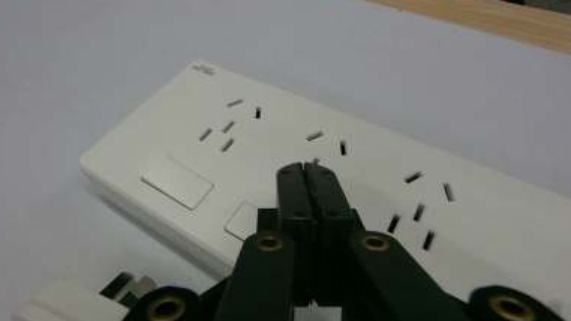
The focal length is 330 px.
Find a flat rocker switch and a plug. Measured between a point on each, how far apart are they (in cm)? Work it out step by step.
Flat rocker switch: pixel (177, 183), depth ≈ 13.1 cm
Plug: pixel (71, 317), depth ≈ 9.4 cm
Difference across the image ≈ 4.2 cm
Depth difference = 13.1 - 9.4 = 3.7 cm
Distance = √(difference across the image² + depth difference²) = √(4.2² + 3.7²) = 5.6 cm
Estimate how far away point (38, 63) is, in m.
0.233
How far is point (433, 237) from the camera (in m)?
0.113
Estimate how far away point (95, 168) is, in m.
0.140
